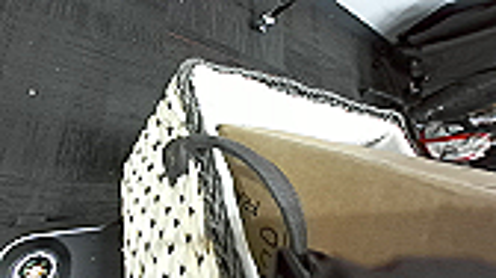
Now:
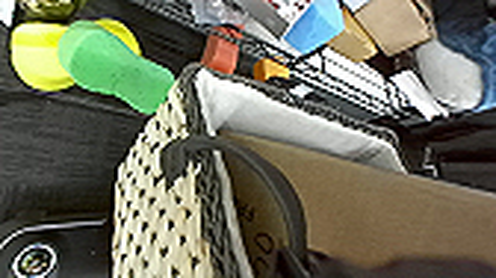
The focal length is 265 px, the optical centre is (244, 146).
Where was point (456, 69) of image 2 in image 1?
out of view
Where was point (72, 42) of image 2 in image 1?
out of view
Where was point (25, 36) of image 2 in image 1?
out of view
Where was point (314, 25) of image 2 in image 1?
out of view
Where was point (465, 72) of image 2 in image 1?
out of view
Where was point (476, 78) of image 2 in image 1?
out of view
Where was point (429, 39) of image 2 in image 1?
out of view
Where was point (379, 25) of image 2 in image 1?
out of view
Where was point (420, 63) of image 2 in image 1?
out of view
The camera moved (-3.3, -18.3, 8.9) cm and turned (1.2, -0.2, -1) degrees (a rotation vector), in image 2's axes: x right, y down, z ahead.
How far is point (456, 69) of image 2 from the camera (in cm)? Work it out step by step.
Match in image 1: out of view, so can't triangulate
Depth by eye ≈ 46.2 cm
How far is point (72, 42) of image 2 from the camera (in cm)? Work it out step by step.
Match in image 1: out of view, so can't triangulate
Depth by eye ≈ 44.2 cm
